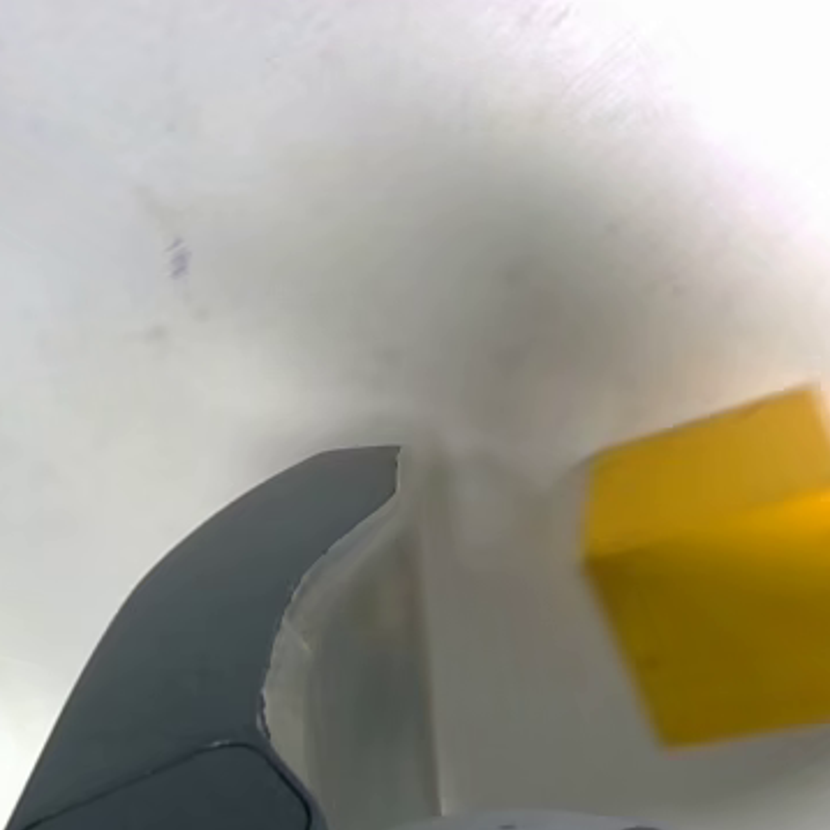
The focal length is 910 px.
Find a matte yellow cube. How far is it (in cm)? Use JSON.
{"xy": [729, 544], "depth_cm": 13.4}
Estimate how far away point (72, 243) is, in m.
0.173
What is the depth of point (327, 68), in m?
0.147
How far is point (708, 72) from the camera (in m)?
0.135
